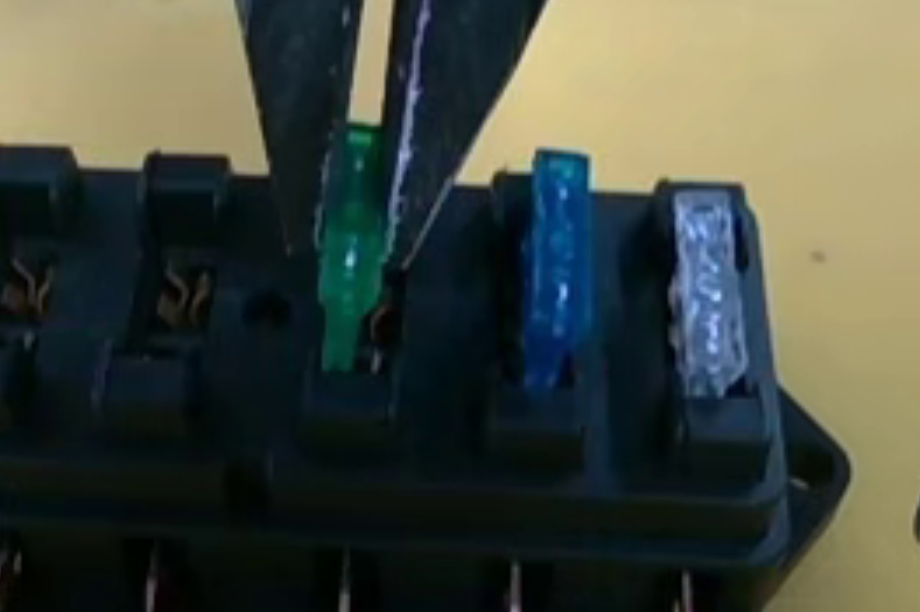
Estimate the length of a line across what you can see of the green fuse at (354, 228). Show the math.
Physical span ~ 1.9 cm
Endpoints: (340, 370), (365, 123)
Span in pixels = sqrt((365 - 340)**2 + (370 - 123)**2) = 248 px
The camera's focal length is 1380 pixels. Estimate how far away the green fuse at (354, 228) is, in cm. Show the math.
Depth = focal length * physical span / span in pixels = 1380 * 1.9 / 248 = 10.6 cm
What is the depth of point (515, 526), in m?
0.109
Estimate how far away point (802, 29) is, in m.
0.169
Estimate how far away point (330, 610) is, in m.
0.117
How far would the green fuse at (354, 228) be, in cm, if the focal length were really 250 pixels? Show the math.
Depth = focal length * physical span / span in pixels = 250 * 1.9 / 248 = 1.9 cm
